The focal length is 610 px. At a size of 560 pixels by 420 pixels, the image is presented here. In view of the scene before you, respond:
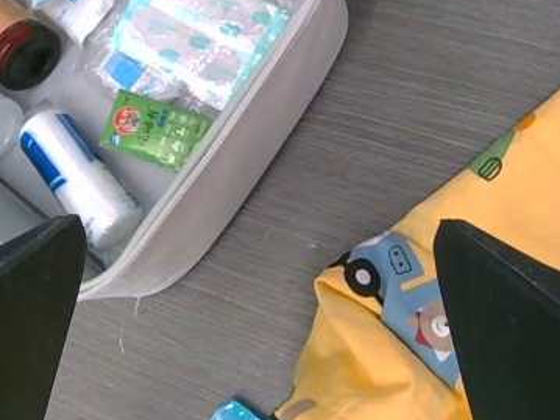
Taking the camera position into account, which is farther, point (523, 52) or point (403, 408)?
point (523, 52)

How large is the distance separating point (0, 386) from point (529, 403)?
0.289 feet

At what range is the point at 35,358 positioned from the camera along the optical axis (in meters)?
0.122

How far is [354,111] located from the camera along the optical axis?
34.5 cm

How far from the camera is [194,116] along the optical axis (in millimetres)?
333

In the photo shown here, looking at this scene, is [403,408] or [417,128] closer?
[403,408]

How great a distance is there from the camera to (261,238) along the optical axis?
34.6cm

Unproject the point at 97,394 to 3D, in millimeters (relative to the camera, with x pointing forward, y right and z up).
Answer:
(352, -103, -103)

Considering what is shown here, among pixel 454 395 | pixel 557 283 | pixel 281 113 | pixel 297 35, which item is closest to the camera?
pixel 557 283

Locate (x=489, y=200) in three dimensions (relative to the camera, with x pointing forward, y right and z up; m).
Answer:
(0.313, 0.106, 0.005)

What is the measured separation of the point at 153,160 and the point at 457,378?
0.189m

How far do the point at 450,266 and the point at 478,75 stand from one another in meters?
0.222

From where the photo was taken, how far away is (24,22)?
1.123 feet

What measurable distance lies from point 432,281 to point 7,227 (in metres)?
0.214

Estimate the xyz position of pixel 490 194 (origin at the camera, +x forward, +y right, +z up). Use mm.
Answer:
(313, 107, 8)

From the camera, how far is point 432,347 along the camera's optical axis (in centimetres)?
28.9

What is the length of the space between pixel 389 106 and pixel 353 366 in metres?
0.141

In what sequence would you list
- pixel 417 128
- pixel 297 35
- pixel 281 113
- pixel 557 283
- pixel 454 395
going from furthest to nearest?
pixel 417 128 > pixel 281 113 > pixel 454 395 > pixel 297 35 > pixel 557 283

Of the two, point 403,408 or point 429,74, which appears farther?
point 429,74

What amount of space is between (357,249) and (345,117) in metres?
0.078

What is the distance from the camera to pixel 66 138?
336mm

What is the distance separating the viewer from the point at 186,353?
0.346 metres

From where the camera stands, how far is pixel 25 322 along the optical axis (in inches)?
4.60
